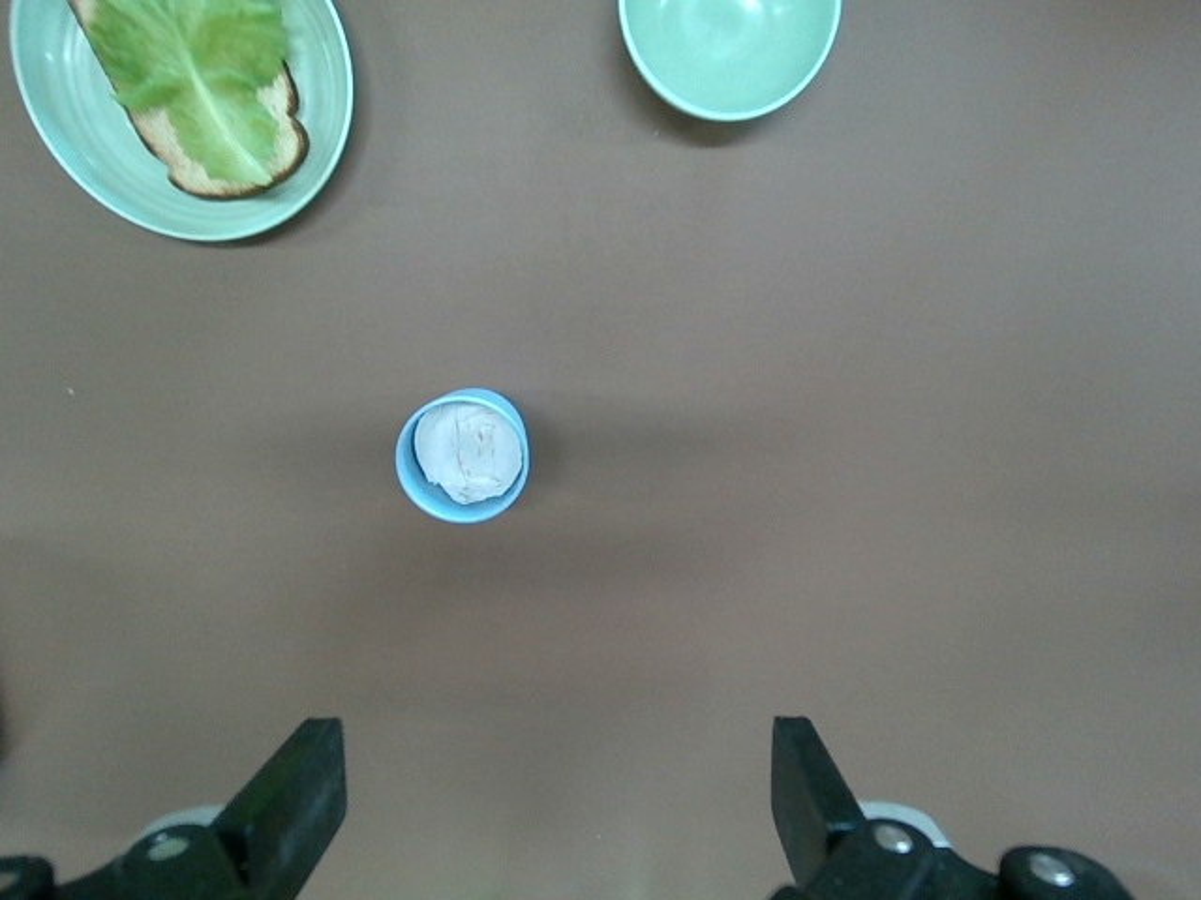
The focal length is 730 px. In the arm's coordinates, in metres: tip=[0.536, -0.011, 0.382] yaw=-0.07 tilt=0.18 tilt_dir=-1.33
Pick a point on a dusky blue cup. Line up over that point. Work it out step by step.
Dusky blue cup: pixel (426, 495)
Where the gripper would land: (561, 408)
Gap right in the image ≈ -0.085 m
Gap up in the image ≈ -0.036 m
Image right, in the arm's axes = (cos(yaw), sin(yaw)) = (cos(-0.07), sin(-0.07)) = (0.998, -0.070)
Image up, in the arm's axes = (-sin(yaw), cos(yaw)) = (0.070, 0.998)
Move = gap right × image right + gap up × image up = -0.085 × (0.998, -0.070) + (-0.036) × (0.070, 0.998) = (-0.087, -0.030) m
New position = tip + move = (0.536, -0.011) + (-0.087, -0.030) = (0.449, -0.041) m
Length of the move = √((-0.087)² + (-0.030)²) = 0.092 m
Lined up already (within 0.02 m)? 0.092 ≥ 0.02, so no
